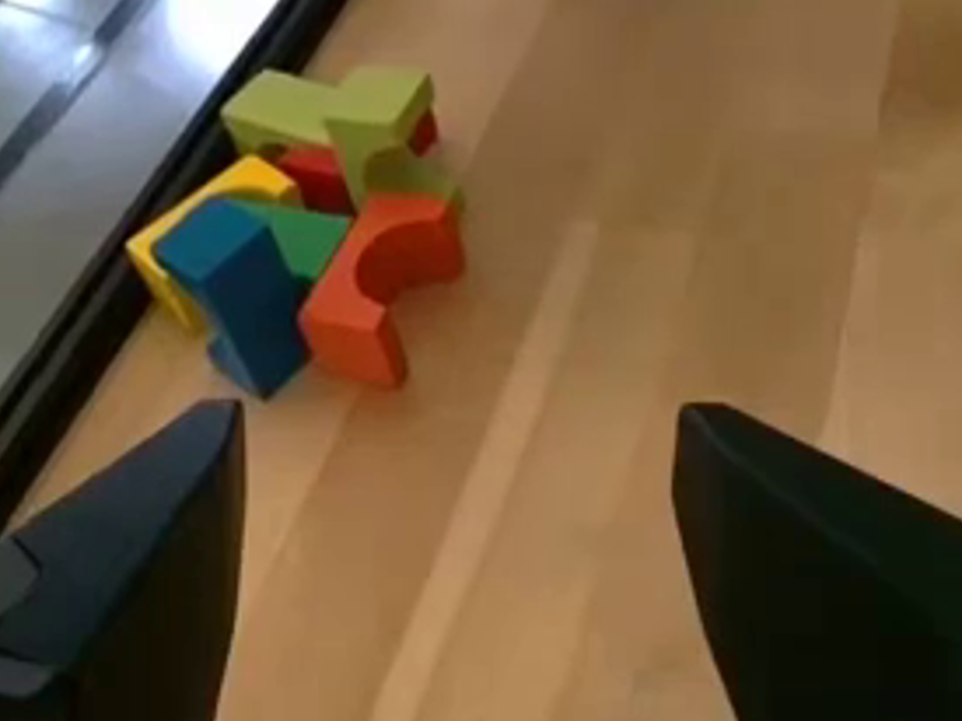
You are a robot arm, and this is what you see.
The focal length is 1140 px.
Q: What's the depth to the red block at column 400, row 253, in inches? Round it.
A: Its depth is about 15 inches.
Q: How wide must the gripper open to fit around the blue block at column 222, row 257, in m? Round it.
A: roughly 0.03 metres
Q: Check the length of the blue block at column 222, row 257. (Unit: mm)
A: I'd put the blue block at column 222, row 257 at 66 millimetres.
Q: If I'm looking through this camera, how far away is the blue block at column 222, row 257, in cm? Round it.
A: Estimated at 35 centimetres.
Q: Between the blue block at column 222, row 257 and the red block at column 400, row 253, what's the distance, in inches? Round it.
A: 3 inches
